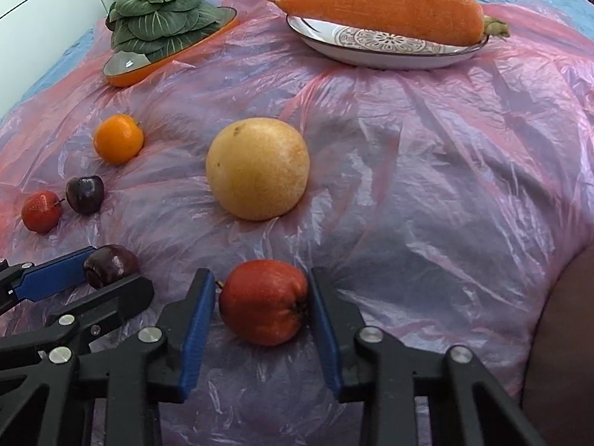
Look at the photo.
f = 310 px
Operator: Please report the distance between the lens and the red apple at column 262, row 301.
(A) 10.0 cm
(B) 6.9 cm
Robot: (A) 10.0 cm
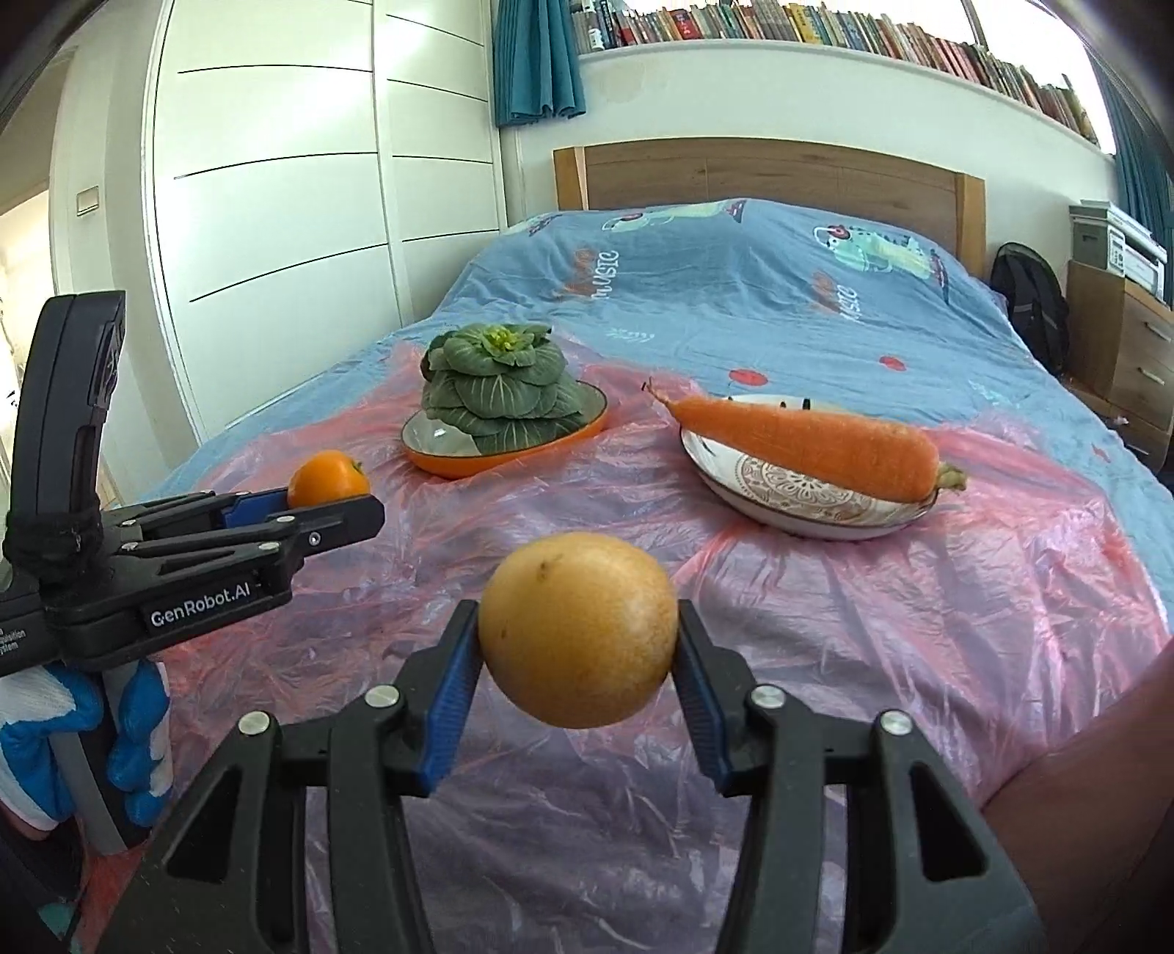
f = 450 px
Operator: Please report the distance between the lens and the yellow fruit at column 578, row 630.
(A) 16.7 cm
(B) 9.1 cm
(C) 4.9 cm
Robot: (B) 9.1 cm
